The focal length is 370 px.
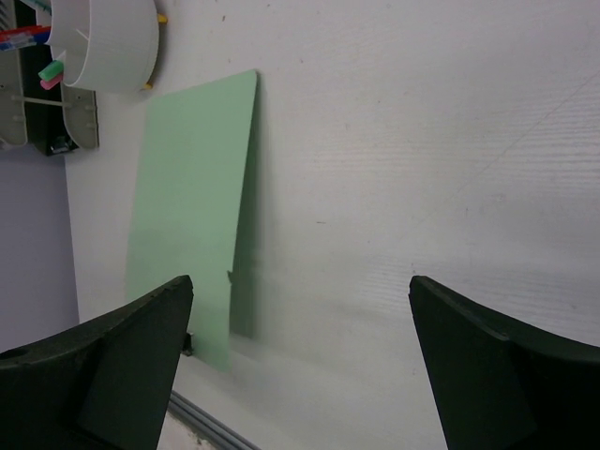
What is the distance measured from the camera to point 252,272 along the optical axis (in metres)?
0.40

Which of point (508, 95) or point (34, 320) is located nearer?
point (508, 95)

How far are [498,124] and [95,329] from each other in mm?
242

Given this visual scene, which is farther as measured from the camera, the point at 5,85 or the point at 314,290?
the point at 5,85

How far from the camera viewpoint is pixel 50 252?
79.1 centimetres

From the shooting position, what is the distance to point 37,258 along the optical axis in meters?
0.78

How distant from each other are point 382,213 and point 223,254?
0.523ft

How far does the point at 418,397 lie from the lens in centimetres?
28.6

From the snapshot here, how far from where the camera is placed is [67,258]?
814mm

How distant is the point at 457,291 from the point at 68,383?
0.24 metres

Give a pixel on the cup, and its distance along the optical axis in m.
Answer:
[108, 47], 0.423 m

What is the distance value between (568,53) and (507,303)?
0.496 feet

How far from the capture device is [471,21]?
9.29 inches

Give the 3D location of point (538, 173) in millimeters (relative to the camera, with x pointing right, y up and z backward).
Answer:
(141, 32, -220)

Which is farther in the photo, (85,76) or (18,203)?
(18,203)

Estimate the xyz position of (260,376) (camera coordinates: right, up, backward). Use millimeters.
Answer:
(-50, -167, -413)

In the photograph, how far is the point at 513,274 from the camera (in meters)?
0.23

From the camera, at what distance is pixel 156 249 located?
442 millimetres
